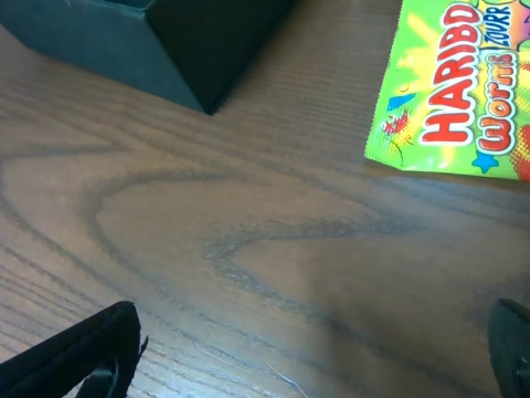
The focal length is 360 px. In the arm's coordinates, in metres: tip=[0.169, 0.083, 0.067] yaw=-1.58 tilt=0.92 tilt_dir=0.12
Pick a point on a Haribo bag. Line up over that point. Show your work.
Haribo bag: pixel (523, 88)
Going straight down, the gripper lands at: (337, 352)
Offset right in the picture ≈ 0.104 m
Offset up in the picture ≈ 0.125 m
Picture right, in the arm's axes = (cos(yaw), sin(yaw)) = (cos(-1.58), sin(-1.58)) = (-0.009, -1.000)
Picture up, in the arm's axes = (-sin(yaw), cos(yaw)) = (1.000, -0.009)
Move = offset right × picture right + offset up × picture up = 0.104 × (-0.009, -1.000) + 0.125 × (1.000, -0.009) = (0.124, -0.105) m
Target = tip + move = (0.169, 0.083) + (0.124, -0.105) = (0.293, -0.022) m
Distance to move = √(0.124² + (-0.105)²) = 0.162 m
Lined up before the move (within 0.02 m)? 0.162 ≥ 0.02, so no
